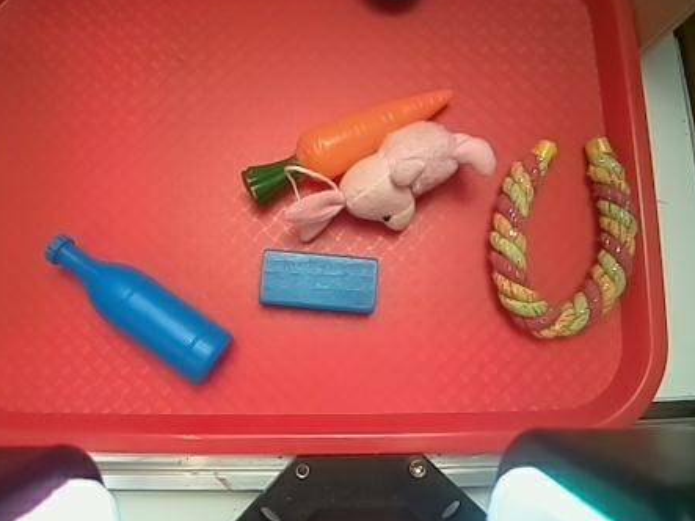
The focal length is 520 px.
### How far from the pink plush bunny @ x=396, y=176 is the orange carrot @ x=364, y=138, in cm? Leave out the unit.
3

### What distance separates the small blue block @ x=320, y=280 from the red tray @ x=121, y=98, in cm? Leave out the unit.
18

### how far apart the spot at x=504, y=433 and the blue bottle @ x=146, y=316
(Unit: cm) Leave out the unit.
22

